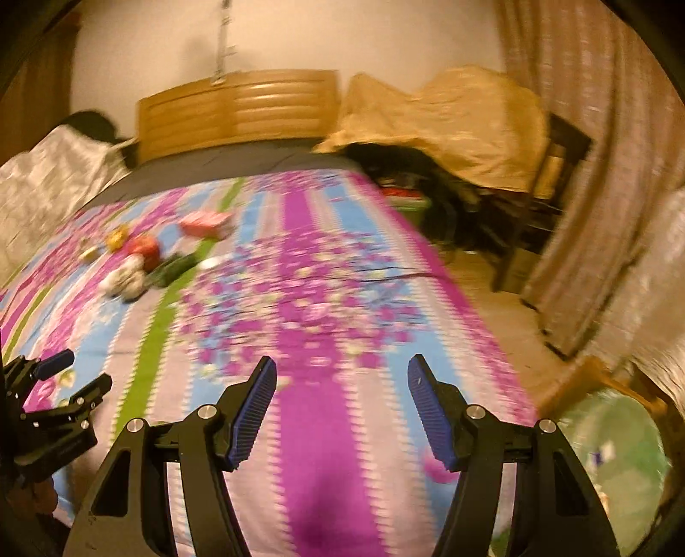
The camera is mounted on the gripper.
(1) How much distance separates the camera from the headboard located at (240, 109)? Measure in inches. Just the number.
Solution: 53.9
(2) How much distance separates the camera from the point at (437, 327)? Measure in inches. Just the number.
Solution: 12.0
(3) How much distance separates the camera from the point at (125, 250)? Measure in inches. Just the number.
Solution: 17.9
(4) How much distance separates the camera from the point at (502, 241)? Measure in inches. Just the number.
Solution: 46.4
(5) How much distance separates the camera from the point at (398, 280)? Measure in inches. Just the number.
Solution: 14.8
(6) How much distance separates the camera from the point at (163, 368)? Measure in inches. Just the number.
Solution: 9.4
